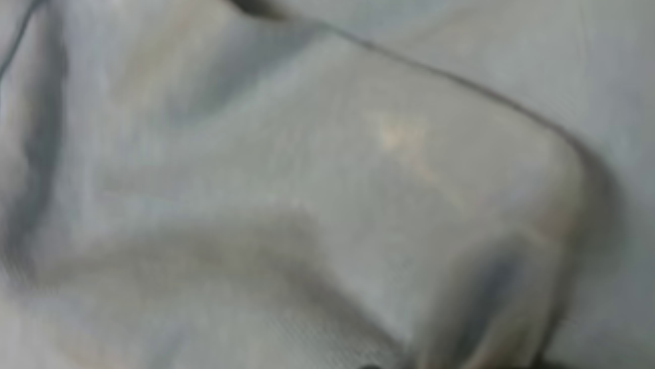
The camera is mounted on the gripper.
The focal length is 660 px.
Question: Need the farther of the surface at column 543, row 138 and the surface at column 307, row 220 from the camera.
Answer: The surface at column 307, row 220

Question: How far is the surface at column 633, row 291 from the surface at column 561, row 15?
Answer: Around 0.045 metres

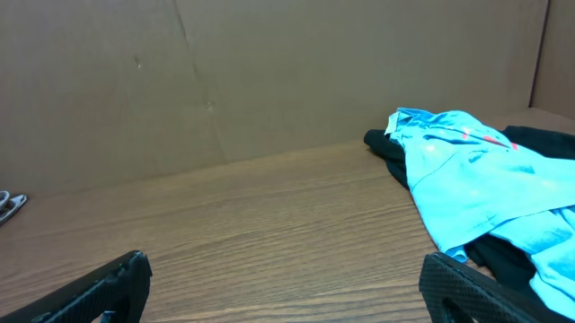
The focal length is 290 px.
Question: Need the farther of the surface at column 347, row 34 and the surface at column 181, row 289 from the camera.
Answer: The surface at column 347, row 34

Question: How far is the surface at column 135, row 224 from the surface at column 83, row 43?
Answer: Around 0.339 metres

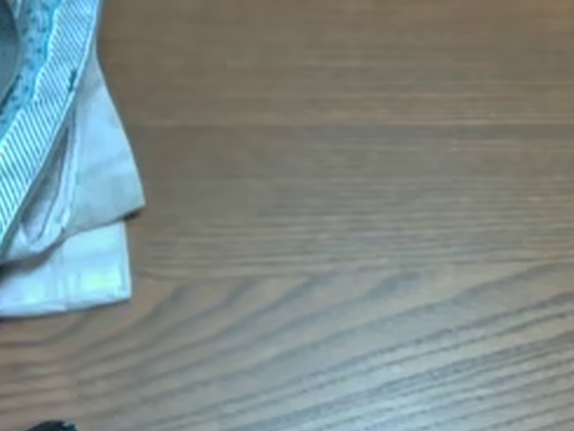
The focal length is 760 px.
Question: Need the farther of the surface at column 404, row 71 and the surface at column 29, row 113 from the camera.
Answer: The surface at column 404, row 71

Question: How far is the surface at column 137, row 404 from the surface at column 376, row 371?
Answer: Around 0.109 metres

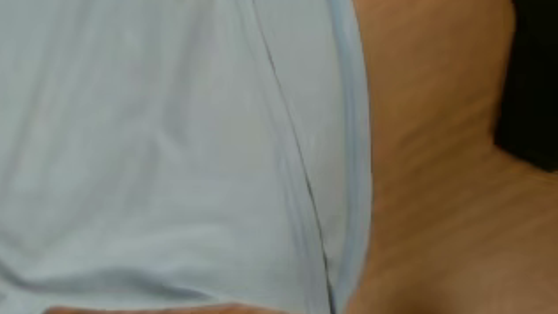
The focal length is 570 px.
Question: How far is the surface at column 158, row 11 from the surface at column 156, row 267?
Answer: Around 0.168 metres

